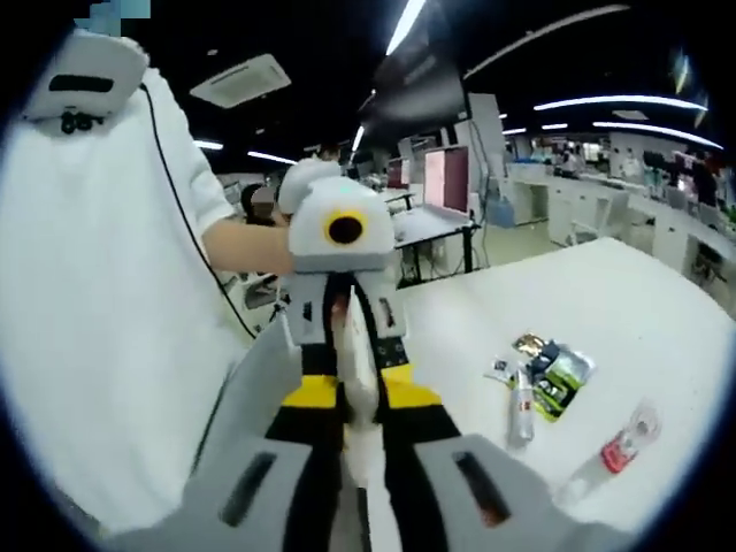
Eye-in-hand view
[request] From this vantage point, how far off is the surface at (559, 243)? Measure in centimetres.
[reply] 220.6 centimetres
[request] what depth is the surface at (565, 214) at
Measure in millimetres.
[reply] 1981 millimetres
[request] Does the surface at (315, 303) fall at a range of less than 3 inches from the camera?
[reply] No
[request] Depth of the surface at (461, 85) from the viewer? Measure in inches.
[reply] 15.2 inches
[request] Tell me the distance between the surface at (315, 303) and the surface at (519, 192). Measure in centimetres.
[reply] 382.5 centimetres
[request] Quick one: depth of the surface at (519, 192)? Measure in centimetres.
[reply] 292.8 centimetres
